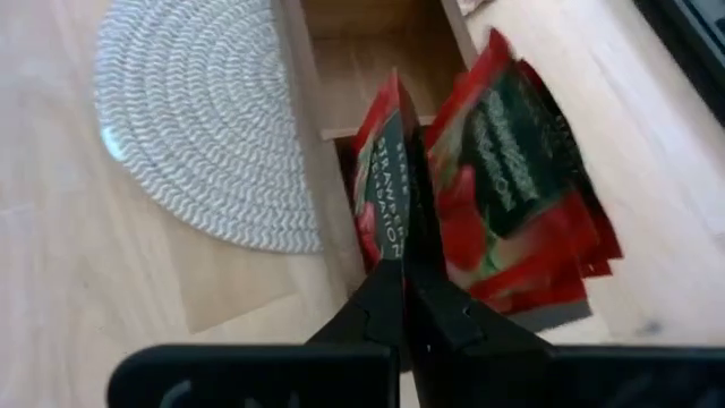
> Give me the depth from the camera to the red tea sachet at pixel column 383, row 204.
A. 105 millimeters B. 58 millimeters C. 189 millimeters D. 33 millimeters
A
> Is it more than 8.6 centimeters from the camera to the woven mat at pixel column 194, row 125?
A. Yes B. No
A
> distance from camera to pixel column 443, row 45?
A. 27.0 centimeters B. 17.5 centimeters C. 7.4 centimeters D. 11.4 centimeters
B
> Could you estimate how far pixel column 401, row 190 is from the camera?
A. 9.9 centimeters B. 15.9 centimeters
A
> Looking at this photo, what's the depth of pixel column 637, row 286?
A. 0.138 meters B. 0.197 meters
B
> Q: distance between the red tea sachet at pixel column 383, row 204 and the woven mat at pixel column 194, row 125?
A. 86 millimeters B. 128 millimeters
B
